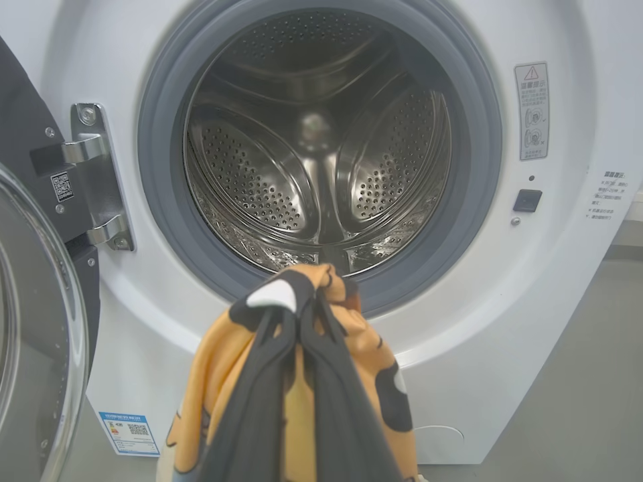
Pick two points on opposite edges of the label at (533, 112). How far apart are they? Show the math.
Real span ≈ 8.1 cm
Edge pixels: (530, 64), (536, 158)
Span in the image = √((536 − 530)² + (158 − 64)²) = 94 px
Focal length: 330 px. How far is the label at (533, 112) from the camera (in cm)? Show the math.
Depth = focal length × real span ÷ span in the image = 330 × 8.1 ÷ 94 = 28.4 cm
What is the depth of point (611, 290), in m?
0.919
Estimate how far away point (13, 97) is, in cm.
20.4
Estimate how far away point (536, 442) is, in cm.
53.5
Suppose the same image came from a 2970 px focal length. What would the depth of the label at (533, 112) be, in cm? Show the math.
Depth = focal length × real span ÷ span in the image = 2970 × 8.1 ÷ 94 = 255.9 cm
